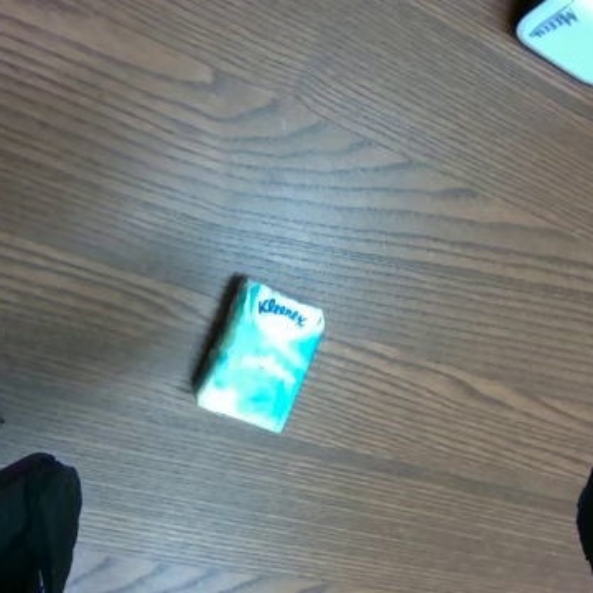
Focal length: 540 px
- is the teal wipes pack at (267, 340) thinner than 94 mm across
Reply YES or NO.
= YES
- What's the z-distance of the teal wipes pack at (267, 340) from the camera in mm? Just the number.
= 296
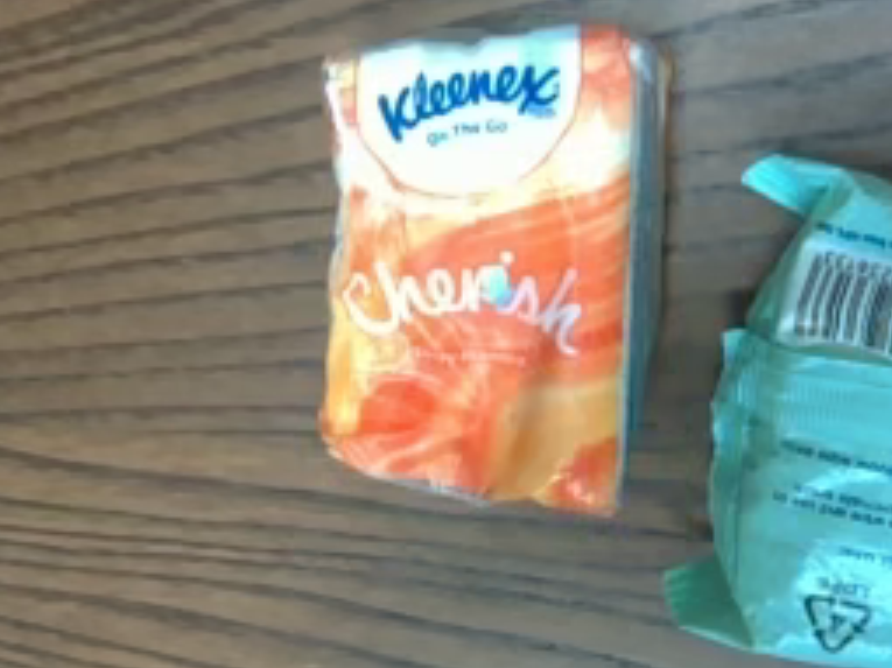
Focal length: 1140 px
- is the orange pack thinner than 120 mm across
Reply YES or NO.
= YES
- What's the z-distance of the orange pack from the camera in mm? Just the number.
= 174
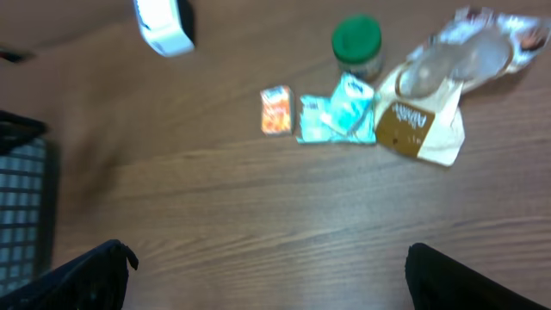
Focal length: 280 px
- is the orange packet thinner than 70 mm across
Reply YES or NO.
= YES
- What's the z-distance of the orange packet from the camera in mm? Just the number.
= 464
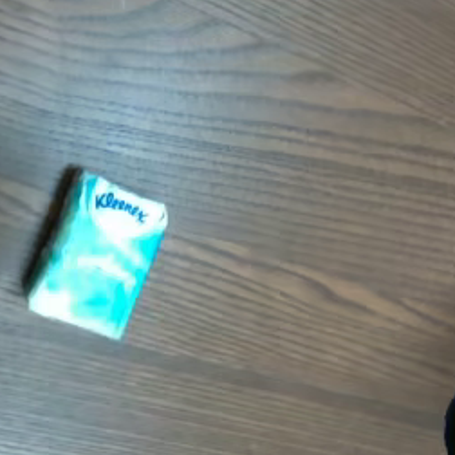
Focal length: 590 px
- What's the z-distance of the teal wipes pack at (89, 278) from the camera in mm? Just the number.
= 296
